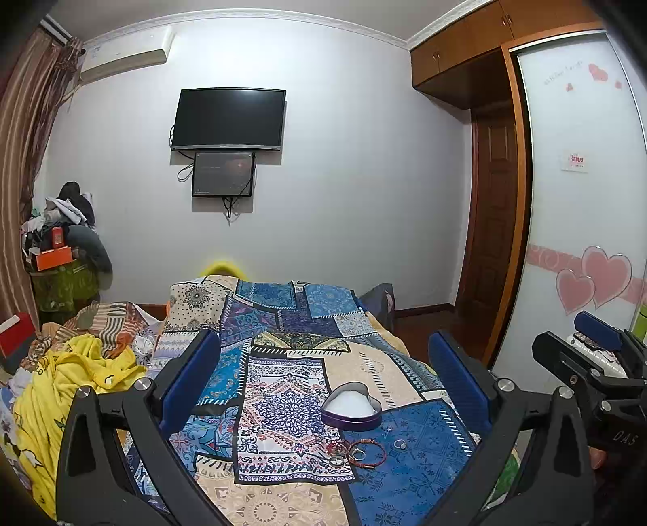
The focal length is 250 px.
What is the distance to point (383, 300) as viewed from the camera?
1.695 meters

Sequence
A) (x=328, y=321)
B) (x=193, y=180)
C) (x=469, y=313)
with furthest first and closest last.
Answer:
(x=469, y=313)
(x=193, y=180)
(x=328, y=321)

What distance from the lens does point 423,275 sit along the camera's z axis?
6.899ft

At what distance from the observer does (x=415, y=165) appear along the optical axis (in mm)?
1831

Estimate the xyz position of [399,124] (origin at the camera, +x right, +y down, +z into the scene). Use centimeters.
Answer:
(60.4, -109.1, 171.0)

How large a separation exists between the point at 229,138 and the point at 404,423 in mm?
1622

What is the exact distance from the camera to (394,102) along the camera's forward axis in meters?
1.655

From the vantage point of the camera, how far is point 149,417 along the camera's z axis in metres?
0.050

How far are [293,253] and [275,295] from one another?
699 mm

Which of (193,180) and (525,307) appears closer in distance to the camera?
(525,307)

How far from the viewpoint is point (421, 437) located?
0.303m

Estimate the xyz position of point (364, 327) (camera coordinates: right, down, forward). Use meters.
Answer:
(0.146, 0.243, 0.872)

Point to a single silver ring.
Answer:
(399, 444)

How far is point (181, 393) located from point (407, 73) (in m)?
2.413

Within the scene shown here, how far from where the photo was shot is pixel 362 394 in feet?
1.336

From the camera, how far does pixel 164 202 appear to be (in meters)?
1.371

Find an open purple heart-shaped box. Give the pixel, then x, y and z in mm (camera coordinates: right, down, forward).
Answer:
(352,407), at (49, 254, 376)

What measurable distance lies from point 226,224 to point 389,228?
120.1 centimetres

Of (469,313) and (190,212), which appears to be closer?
(190,212)

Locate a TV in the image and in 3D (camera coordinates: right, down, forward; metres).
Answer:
(229, 119), at (-0.604, -0.895, 1.310)
